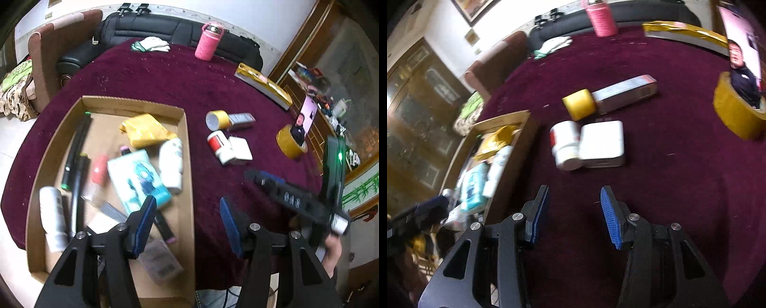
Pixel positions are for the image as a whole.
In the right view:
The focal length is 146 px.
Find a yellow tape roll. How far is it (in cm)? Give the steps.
Position in the image: (580, 104)
Endpoints: (574, 92), (586, 117)
Size in pixels = √((586 - 574)² + (117 - 92)²) = 28 px
Physical size ≈ 4.0 cm
Distance from the camera = focal length × physical size / size in pixels = 146 × 4.0 / 28 = 20.9 cm
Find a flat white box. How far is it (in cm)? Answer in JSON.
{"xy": [602, 142], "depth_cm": 15.9}
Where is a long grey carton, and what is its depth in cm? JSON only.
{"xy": [626, 94], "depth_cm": 18.8}
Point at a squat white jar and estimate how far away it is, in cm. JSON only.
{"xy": [565, 144], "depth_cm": 16.8}
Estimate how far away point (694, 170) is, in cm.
12.2
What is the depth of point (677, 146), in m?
0.144
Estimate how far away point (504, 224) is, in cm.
6.8
